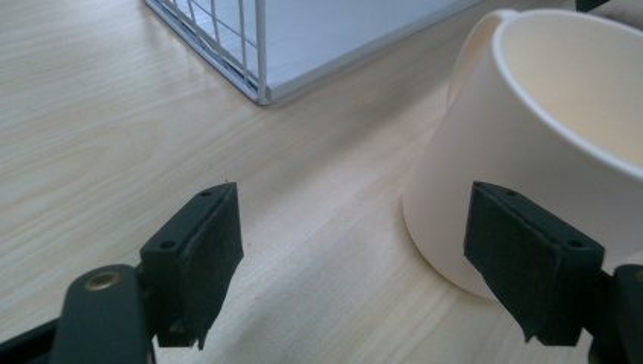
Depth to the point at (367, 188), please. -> ~6.8 inches
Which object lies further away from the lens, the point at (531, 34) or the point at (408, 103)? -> the point at (408, 103)
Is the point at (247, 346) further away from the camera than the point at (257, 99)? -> no
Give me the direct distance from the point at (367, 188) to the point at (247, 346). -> ~3.7 inches
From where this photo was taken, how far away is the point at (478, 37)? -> ~5.8 inches
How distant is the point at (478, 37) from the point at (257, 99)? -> ~4.7 inches
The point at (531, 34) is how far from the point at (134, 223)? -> ~7.1 inches
